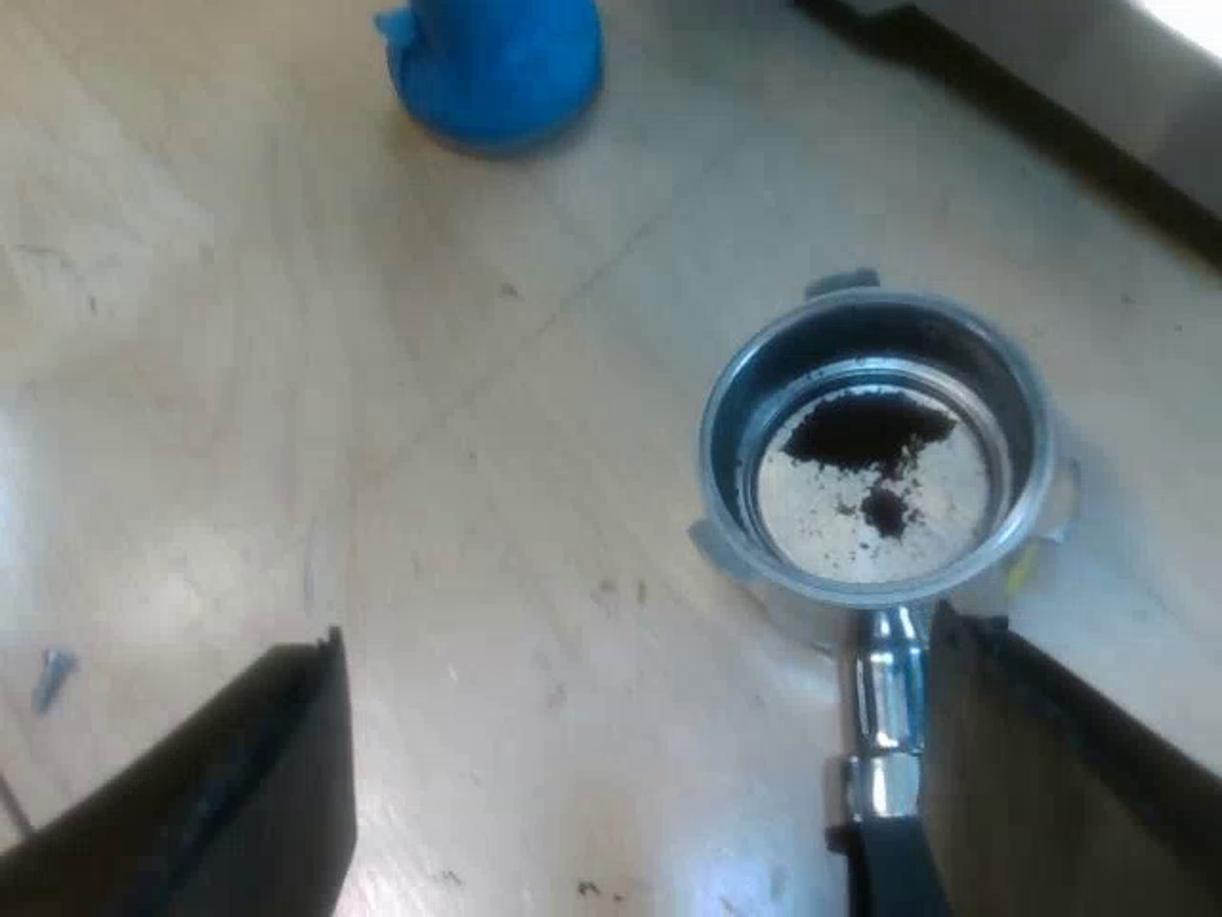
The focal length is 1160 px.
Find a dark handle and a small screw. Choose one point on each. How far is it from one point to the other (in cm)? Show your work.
Dark handle: at (892, 874), depth ≈ 18.8 cm
Small screw: at (62, 663), depth ≈ 24.9 cm
Offset across the image ≈ 16.4 cm
Depth offset = 24.9 - 18.8 = 6.1 cm
Total distance = √(offset across the image² + depth offset²) = √(16.4² + 6.1²) = 17.5 cm
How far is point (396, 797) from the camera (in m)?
0.228
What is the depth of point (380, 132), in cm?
28.9
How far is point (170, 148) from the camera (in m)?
0.298
